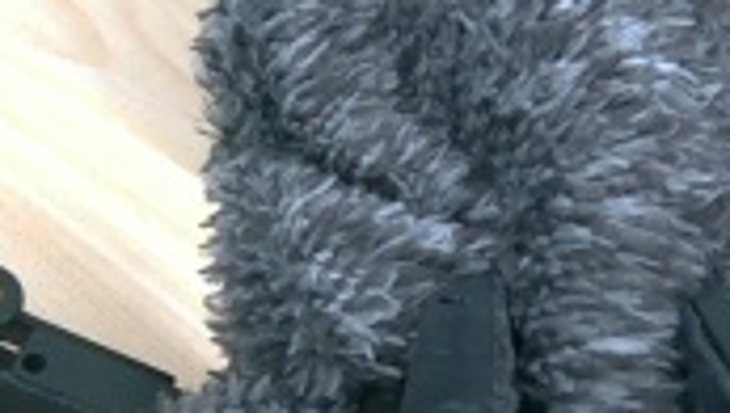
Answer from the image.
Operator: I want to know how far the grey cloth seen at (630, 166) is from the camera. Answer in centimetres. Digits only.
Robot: 9.2
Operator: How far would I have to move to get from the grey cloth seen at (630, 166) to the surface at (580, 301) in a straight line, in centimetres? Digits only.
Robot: 1.5
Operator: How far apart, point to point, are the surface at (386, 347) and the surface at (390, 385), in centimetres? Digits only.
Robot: 0.4
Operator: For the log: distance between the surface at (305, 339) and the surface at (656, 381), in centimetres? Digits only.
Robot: 3.7
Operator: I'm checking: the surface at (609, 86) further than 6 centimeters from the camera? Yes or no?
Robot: Yes
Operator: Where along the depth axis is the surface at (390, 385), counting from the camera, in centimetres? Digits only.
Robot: 9.2
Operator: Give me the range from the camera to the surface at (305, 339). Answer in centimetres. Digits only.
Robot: 9.8
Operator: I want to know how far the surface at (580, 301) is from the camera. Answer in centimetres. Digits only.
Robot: 8.9
